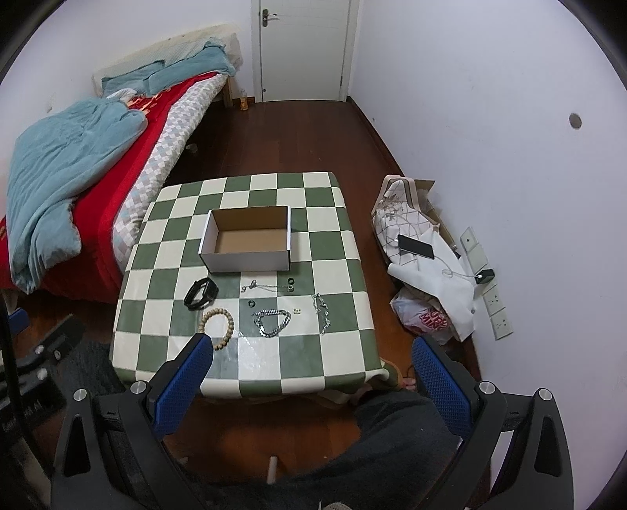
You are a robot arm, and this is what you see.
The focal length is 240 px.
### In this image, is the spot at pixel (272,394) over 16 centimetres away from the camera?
Yes.

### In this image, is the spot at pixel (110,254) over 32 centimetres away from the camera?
Yes.

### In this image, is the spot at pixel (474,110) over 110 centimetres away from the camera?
No.

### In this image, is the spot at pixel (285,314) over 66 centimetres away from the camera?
No.

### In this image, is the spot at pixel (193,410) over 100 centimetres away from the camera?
No.

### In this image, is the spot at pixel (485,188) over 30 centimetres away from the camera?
Yes.

